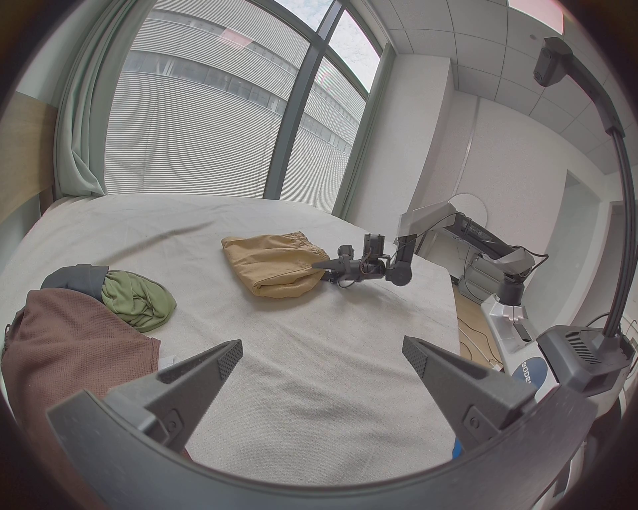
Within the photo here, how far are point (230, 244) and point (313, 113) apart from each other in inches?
64.53

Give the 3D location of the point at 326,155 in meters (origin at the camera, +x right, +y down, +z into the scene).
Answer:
(0.088, -1.123, 1.757)

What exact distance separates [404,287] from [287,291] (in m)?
0.438

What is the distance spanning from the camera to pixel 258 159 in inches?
50.64

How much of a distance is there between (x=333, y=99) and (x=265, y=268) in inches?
79.33

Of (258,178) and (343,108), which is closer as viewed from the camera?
(258,178)

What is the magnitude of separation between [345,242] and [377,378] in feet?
2.147

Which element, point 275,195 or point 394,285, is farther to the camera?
point 275,195

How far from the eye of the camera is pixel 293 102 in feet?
3.859

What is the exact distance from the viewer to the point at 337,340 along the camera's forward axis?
292 mm

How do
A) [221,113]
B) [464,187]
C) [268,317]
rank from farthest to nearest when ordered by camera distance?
[464,187] > [221,113] > [268,317]

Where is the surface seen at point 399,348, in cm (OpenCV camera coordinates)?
(16.4, 19.0, 30.5)

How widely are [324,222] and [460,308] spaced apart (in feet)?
5.783

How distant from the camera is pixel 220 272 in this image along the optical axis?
35.3 cm

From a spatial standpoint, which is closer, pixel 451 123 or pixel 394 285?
pixel 394 285

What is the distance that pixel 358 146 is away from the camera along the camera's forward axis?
6.068ft

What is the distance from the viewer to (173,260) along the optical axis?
1.061ft

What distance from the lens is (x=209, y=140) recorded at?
0.901m

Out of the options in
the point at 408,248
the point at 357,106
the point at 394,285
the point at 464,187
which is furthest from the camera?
the point at 464,187

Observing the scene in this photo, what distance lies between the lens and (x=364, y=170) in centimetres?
203.8

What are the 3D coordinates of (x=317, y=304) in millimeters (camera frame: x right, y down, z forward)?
(-4, 108, 369)

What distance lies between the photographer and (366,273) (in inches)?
16.49

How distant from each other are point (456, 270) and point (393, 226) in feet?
4.444
